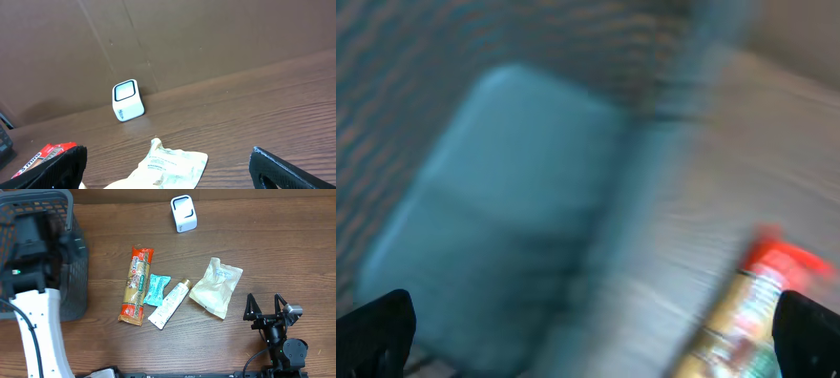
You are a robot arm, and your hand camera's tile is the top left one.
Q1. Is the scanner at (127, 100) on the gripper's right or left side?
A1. Confirmed: left.

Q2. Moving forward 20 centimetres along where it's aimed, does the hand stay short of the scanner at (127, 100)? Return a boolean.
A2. True

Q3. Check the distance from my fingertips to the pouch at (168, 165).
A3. 21.6 centimetres, roughly.

